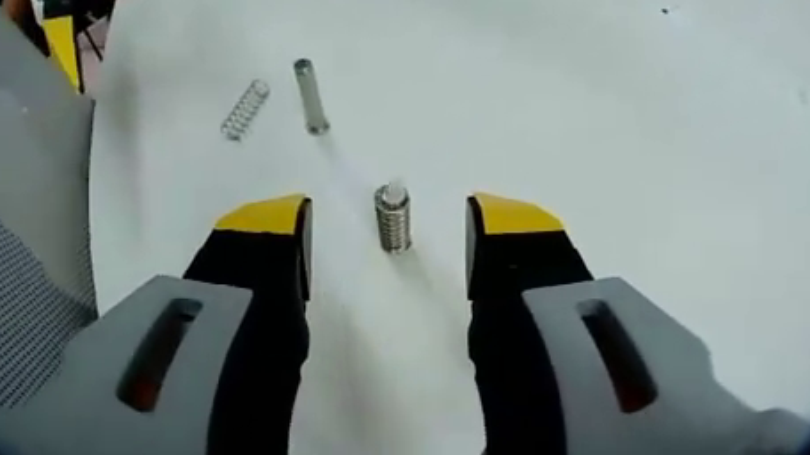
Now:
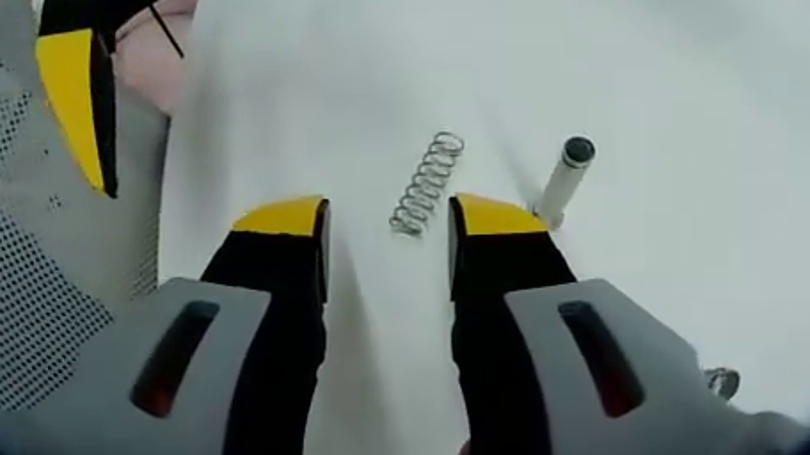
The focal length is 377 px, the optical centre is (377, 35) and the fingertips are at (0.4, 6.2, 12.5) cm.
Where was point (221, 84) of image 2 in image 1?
[133, 78]
